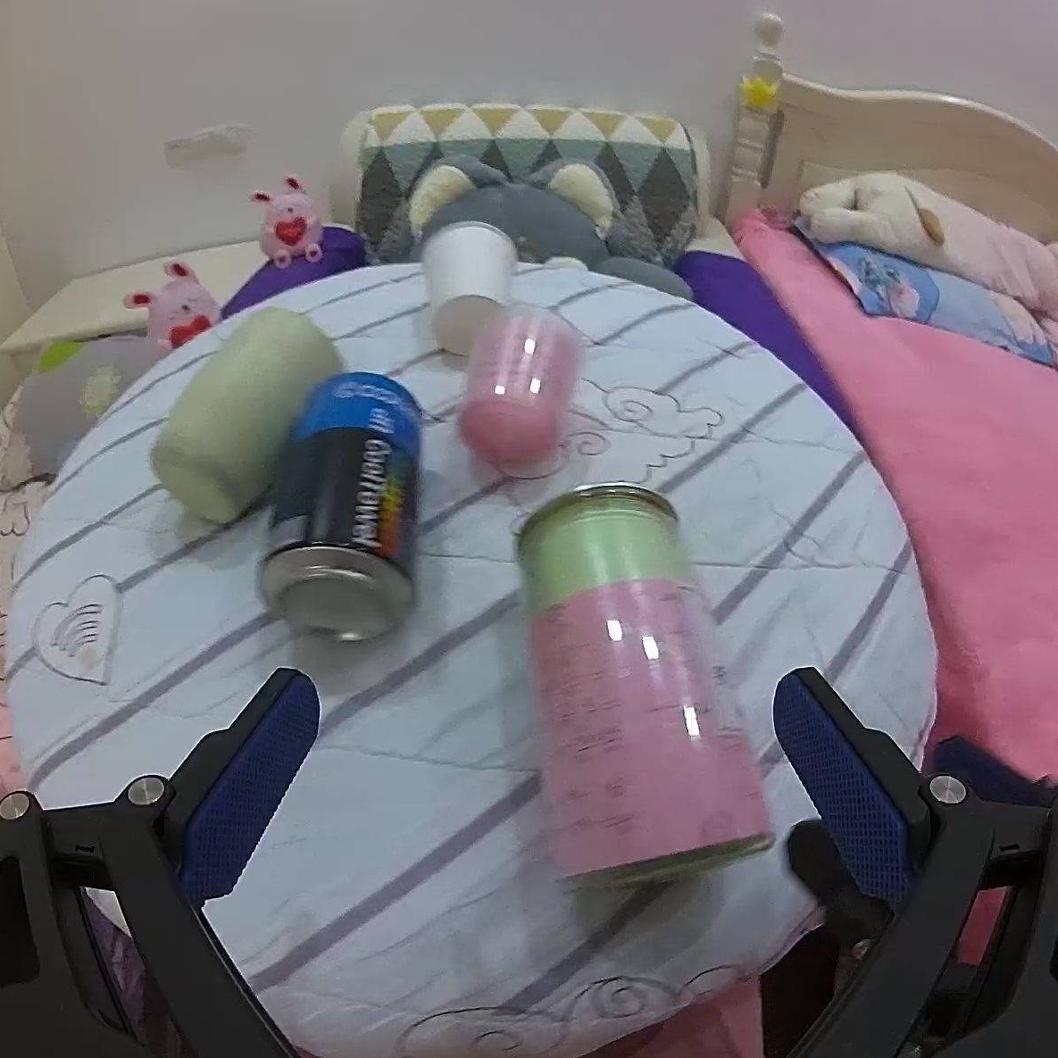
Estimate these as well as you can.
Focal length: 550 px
How far does the camera sit from the pale green cup located at [242, 413]? Reply in plain English. Close to 23.5 centimeters.
Between the tall pink-and-green can located at [634, 694] and the pink plastic cup located at [518, 387], what's the distance? Reply in plain English. Roughly 16.6 centimeters.
Do you know how wide the tall pink-and-green can located at [634, 694] is? Reply in plain English. The tall pink-and-green can located at [634, 694]: about 5.6 centimeters.
what depth is the white paper cup located at [464, 283] at
Reply in plain English. 33.5 centimeters.
Compare the patterned pillow with the blue can located at [348, 508]: which one is closer to the camera? Reply in plain English. It's the blue can.
